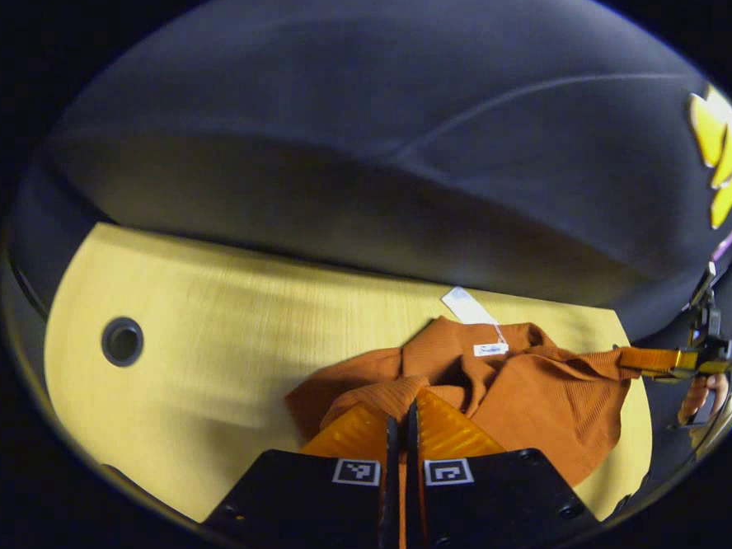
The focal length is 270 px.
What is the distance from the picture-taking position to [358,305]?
0.253 m

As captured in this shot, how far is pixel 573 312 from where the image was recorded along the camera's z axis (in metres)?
0.350

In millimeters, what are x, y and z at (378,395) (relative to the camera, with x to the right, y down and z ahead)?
(5, 70, 121)

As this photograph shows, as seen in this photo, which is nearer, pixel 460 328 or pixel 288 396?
pixel 288 396

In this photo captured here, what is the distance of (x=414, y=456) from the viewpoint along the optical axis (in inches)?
2.86

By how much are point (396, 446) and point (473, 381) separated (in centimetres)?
15.2

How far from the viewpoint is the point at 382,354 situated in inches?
8.81

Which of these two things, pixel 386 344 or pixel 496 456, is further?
pixel 386 344

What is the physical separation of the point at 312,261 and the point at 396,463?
22.4cm

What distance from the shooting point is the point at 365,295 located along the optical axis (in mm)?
263

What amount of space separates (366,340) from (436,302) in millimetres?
99

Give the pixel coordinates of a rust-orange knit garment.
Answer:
(534, 395)

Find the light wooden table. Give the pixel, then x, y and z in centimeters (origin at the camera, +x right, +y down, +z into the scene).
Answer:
(213, 341), at (-13.0, 6.1, 18.7)

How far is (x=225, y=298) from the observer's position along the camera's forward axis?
0.212m

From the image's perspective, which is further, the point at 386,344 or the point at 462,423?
the point at 386,344

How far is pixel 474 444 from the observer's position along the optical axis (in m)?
0.073

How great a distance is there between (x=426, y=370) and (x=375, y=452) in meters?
0.156

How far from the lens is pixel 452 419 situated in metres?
0.095

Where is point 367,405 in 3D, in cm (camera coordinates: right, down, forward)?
(-0.2, 7.2, 11.4)

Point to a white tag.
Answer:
(466, 307)
